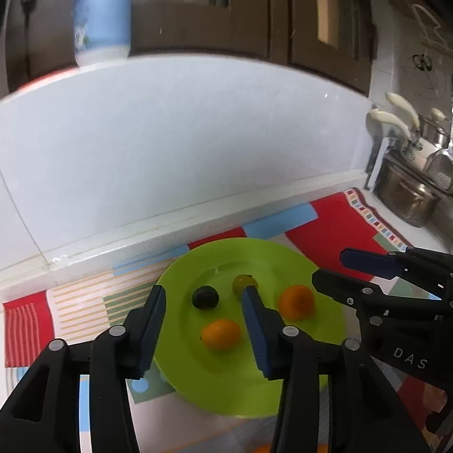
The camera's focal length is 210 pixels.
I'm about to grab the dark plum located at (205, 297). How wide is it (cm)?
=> 2.9 centimetres
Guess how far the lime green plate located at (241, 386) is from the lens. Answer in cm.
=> 15.9 centimetres
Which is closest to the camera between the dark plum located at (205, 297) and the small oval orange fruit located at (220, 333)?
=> the small oval orange fruit
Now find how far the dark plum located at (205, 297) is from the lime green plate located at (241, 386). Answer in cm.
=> 9.9 centimetres
